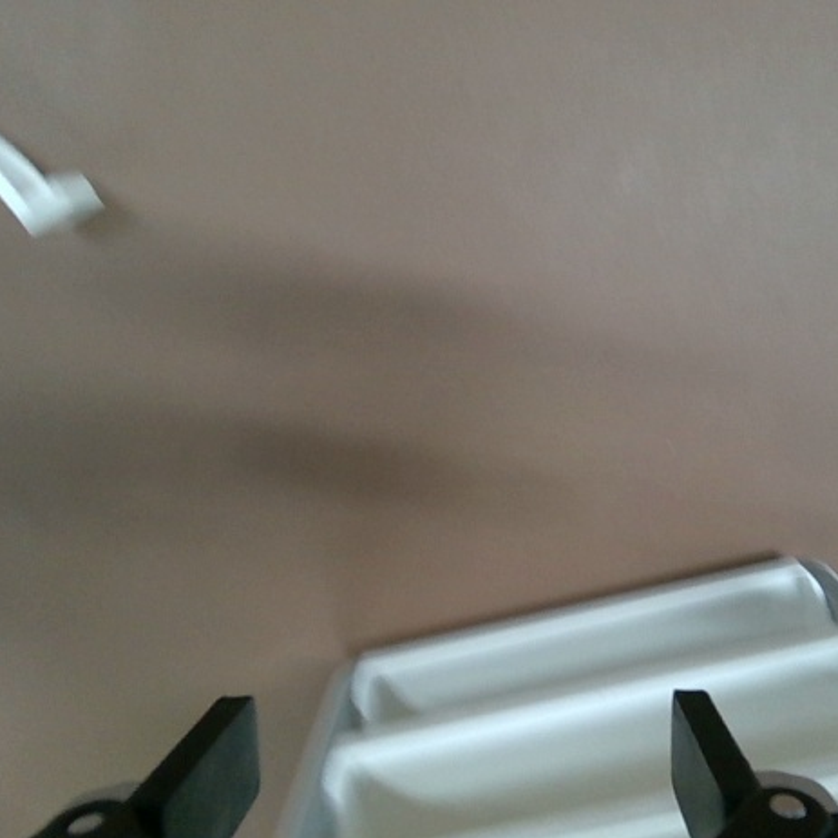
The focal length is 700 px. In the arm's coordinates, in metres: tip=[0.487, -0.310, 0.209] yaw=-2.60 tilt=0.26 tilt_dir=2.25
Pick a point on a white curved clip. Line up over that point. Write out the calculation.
White curved clip: pixel (46, 203)
Spot straight below the gripper: (476, 424)
Error right in the picture ≈ -0.184 m
Error up in the picture ≈ 0.114 m
Picture right, in the arm's axes = (cos(yaw), sin(yaw)) = (cos(-2.60), sin(-2.60)) = (-0.857, -0.516)
Picture up, in the arm's axes = (-sin(yaw), cos(yaw)) = (0.516, -0.857)
Move = error right × picture right + error up × picture up = -0.184 × (-0.857, -0.516) + 0.114 × (0.516, -0.857) = (0.217, -0.003) m
Target = tip + move = (0.487, -0.310) + (0.217, -0.003) = (0.704, -0.313) m
Distance to move = √(0.217² + (-0.003)²) = 0.217 m
Lined up before the move (within 0.02 m)? 0.217 ≥ 0.02, so no
